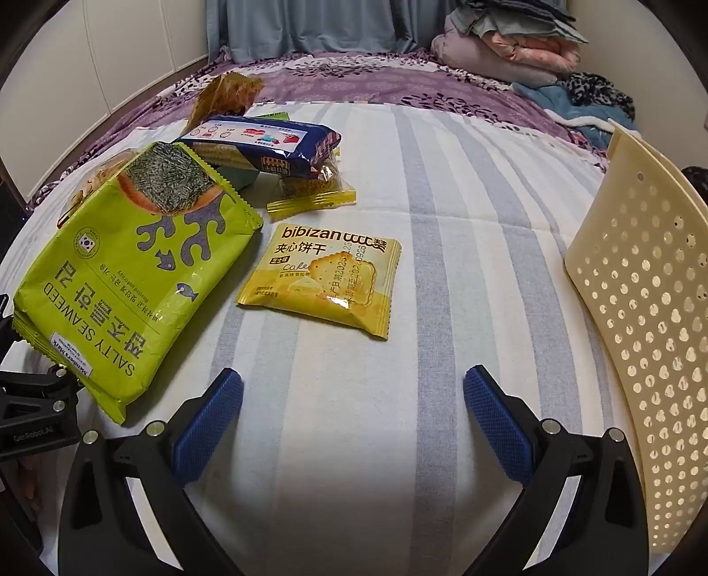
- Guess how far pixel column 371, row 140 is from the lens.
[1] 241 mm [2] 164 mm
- [1]
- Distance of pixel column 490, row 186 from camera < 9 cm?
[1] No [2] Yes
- [1]
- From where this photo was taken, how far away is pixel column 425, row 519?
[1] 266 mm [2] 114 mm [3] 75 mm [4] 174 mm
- [3]
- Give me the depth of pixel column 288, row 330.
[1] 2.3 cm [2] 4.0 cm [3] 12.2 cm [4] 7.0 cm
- [3]
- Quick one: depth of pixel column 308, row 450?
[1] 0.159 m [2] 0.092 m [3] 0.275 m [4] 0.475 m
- [2]
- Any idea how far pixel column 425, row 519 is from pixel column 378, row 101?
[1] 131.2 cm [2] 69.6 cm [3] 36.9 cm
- [2]
